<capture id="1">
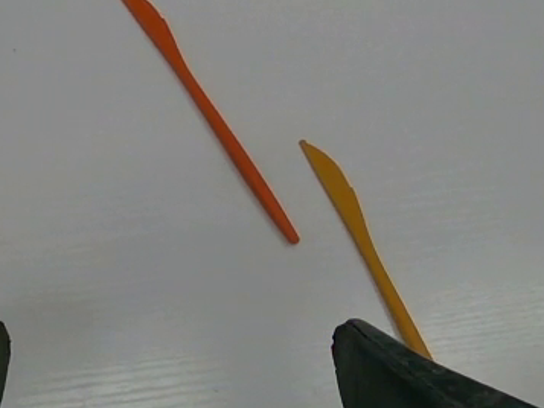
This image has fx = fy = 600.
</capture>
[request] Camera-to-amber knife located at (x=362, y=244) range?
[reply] 318 mm
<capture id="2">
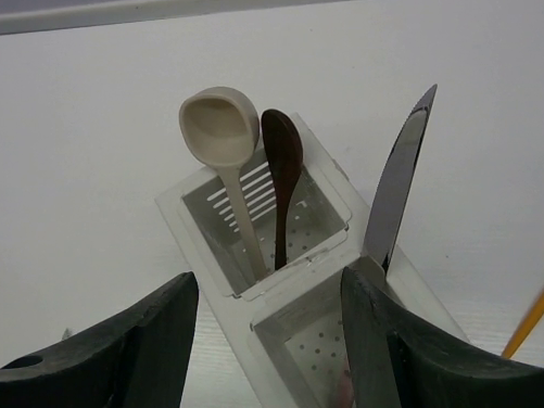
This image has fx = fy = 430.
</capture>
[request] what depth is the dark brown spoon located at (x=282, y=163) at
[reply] 260 mm
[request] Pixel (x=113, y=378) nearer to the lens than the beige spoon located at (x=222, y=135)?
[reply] Yep
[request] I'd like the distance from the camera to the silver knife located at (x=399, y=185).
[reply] 202 mm
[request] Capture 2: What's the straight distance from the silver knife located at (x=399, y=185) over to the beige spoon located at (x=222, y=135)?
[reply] 108 mm
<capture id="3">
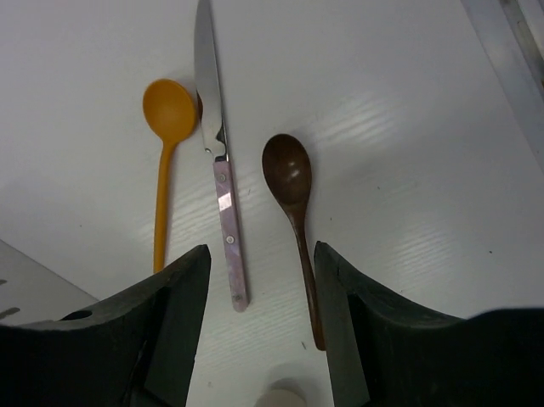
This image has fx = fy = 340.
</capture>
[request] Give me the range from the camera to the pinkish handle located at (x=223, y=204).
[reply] 251 mm
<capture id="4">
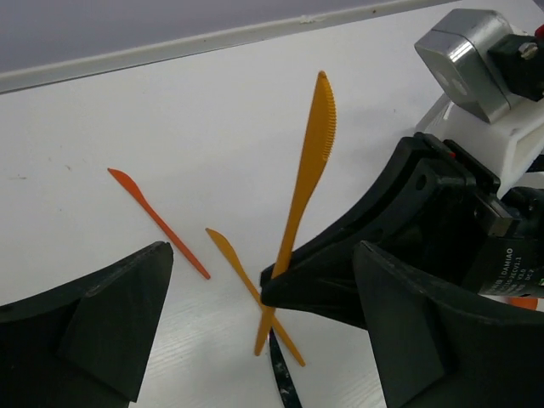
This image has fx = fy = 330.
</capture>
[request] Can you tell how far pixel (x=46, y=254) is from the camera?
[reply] 363 mm
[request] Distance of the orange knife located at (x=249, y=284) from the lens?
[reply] 380 mm
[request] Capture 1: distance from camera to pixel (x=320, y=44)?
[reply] 363 mm
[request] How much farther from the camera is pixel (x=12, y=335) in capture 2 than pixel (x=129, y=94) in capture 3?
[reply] 142 mm
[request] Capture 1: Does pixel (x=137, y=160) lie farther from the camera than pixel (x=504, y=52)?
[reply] Nope
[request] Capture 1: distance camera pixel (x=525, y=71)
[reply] 378 mm
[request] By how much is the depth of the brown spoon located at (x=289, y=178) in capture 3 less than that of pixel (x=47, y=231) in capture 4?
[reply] 155 mm
